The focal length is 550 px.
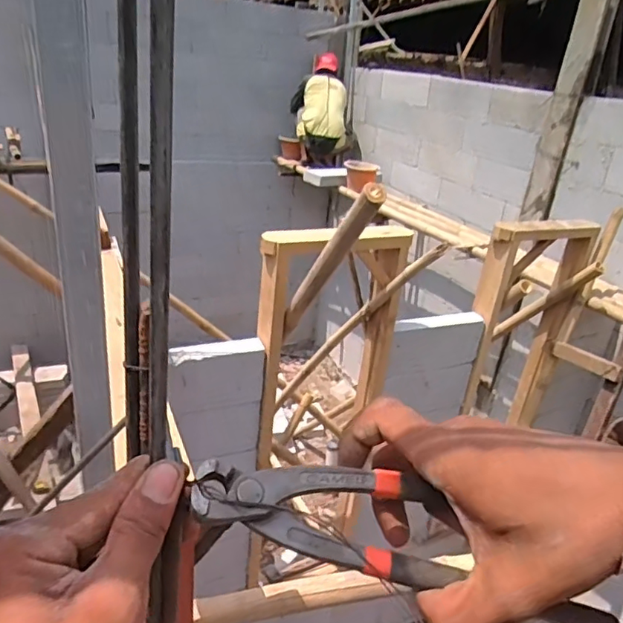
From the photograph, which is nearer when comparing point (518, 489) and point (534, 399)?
point (518, 489)

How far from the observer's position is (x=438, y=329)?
79.37 inches

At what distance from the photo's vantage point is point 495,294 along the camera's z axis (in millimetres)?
2046

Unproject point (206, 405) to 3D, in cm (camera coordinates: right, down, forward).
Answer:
(-32.0, 28.6, 166.2)

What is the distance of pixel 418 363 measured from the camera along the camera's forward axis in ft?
6.761

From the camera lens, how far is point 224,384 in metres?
1.671

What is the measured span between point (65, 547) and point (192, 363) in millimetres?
1427

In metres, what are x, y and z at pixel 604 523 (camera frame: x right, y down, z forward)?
(0.126, 0.091, 0.235)

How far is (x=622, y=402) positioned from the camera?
2.479 m

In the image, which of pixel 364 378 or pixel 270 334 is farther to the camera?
pixel 364 378

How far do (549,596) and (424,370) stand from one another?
74.18 inches

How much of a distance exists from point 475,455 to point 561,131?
271.7 cm

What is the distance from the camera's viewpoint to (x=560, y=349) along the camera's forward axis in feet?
7.162

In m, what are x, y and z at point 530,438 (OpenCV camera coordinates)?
(0.106, 0.062, 0.265)

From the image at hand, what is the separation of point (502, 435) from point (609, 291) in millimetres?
2286

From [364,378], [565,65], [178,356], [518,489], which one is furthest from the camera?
[565,65]

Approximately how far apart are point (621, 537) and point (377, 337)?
1661 millimetres

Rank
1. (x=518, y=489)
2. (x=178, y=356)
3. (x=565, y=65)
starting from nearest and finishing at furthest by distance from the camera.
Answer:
(x=518, y=489) → (x=178, y=356) → (x=565, y=65)

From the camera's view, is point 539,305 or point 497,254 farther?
point 539,305

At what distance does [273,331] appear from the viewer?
166.4cm

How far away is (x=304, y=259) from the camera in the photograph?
156.4 cm

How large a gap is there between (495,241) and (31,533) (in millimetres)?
1974

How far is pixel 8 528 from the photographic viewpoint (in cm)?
21.0
